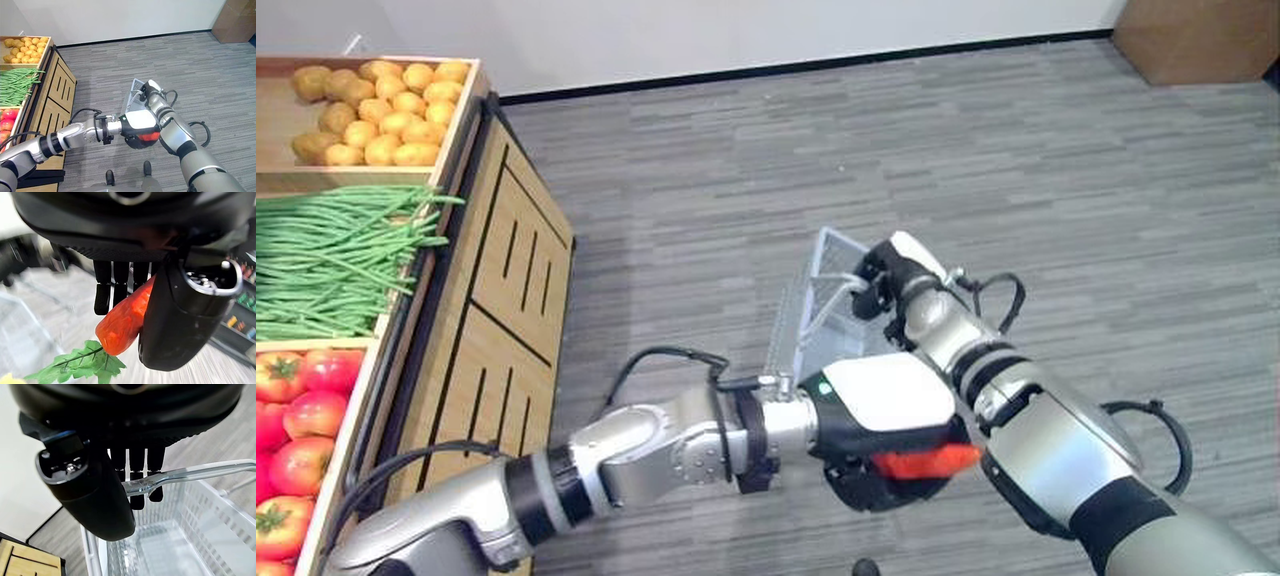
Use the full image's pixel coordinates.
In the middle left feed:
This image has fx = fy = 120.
What's the as-the-crow-flies distance from pixel (99, 254) to pixel (188, 315)? [mm] Just the number.
=> 64
How far is it from pixel (50, 204) over to pixel (44, 247)? [mm] Just the number.
=> 234
Where along the depth axis is pixel (158, 250), counting from the camera? [mm] Just the number.
=> 63
Please report the distance between the lens and pixel (50, 204). [mm] Just the number.
=> 45
Estimate the camera's range to pixel (44, 247). [mm] Just the number.
=> 238
Give the depth of pixel (176, 310) relative to the camera. [mm] Just the number.
=> 61
What's the 3D distance pixel (176, 310) to pixel (158, 250)? [mm] Just the number.
=> 31
